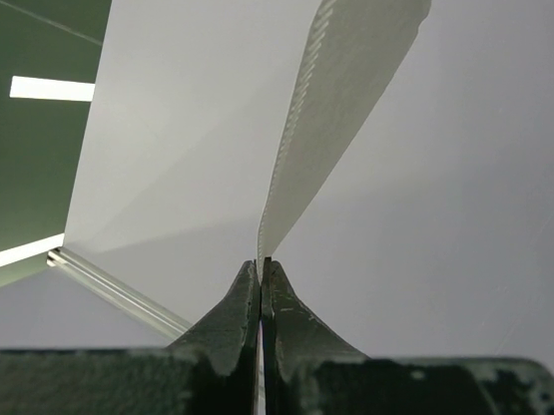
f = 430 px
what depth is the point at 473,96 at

Approximately 0.519 m.

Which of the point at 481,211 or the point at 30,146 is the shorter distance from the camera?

The point at 481,211, I think.

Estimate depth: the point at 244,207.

The camera is 0.657 m from the point at 244,207.

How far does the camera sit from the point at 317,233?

Somewhere near 0.626 m.

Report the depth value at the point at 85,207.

The point at 85,207 sits about 0.775 m away.

